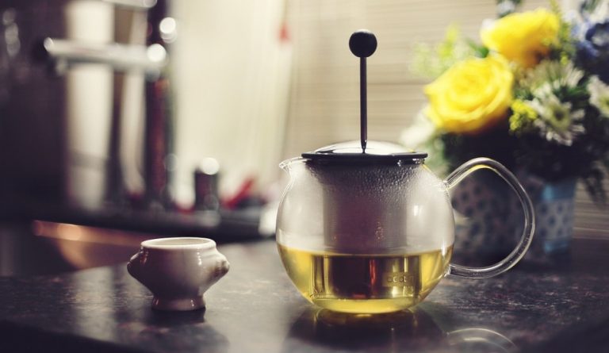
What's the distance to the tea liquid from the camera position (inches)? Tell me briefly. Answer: The camera is 29.8 in from the tea liquid.
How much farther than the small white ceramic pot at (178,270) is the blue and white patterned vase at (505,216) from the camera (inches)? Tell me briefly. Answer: By about 11.5 in.
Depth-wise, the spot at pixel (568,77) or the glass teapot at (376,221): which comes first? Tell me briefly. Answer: The glass teapot at (376,221) is the nearer one.
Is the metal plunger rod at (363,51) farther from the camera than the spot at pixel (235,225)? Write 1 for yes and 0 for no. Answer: 0
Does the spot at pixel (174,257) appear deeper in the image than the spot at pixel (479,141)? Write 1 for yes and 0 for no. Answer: 0
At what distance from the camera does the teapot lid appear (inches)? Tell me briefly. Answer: 30.8 in.
